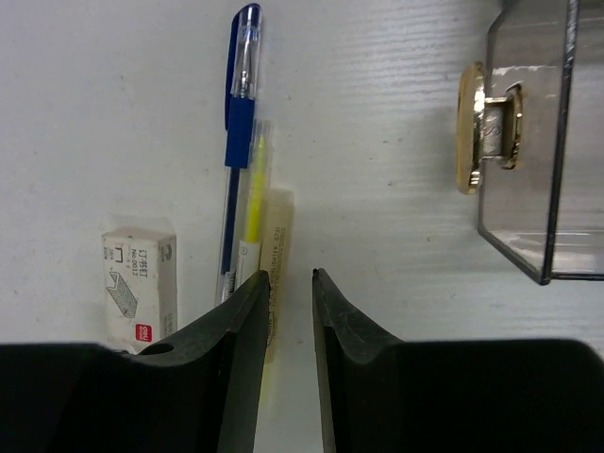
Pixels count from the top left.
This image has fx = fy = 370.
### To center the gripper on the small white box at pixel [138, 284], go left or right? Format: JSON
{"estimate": "left"}

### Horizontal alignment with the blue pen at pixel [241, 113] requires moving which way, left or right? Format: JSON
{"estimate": "left"}

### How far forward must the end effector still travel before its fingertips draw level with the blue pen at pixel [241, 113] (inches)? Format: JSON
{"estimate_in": 2.2}

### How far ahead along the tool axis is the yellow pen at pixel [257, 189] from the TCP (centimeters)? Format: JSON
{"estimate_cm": 3.9}

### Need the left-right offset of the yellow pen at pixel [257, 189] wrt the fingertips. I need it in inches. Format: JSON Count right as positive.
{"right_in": -0.6}

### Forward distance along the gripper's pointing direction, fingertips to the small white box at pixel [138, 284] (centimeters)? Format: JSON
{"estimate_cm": 1.0}

